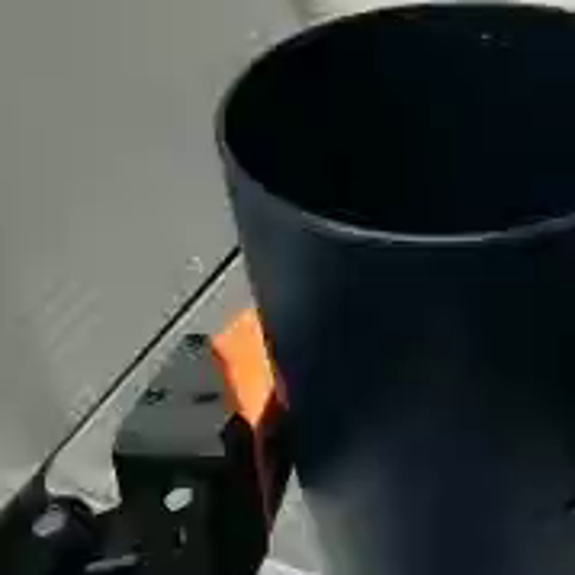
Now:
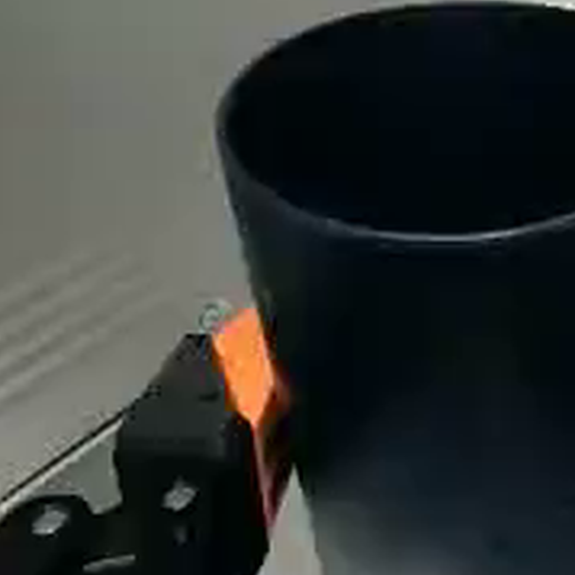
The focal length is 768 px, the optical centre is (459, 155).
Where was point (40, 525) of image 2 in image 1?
on the gripper
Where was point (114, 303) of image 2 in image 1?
[122, 269]
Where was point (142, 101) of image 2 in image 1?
[90, 141]
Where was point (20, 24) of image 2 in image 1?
[0, 120]
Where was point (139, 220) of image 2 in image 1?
[118, 214]
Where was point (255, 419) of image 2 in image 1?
on the gripper
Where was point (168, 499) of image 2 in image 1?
on the gripper
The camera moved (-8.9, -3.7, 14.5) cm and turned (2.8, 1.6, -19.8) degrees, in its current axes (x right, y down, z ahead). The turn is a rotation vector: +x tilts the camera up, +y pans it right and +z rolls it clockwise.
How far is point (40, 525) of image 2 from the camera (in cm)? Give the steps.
Match in image 1: it moves with the camera, so can't triangulate
Depth: about 11.8 cm
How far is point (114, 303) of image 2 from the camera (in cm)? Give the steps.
Match in image 1: (122, 269)
Lens distortion: small
With the camera's turn undone = (122, 269) rotated by (-2.8, -1.6, 19.8) degrees = (69, 181)
Parallax in y = 181 - 303 = -122 px
Pixels from centre = 181 - 155 = 26 px
Depth = (focal length * move down - pixels from centre * move ahead) / parallax = (768 * (-3.7) - 26 * 14.5) / (-122) = (-2841.6 - 377) / (-122) = -3218.6 / (-122) = 26.4 cm
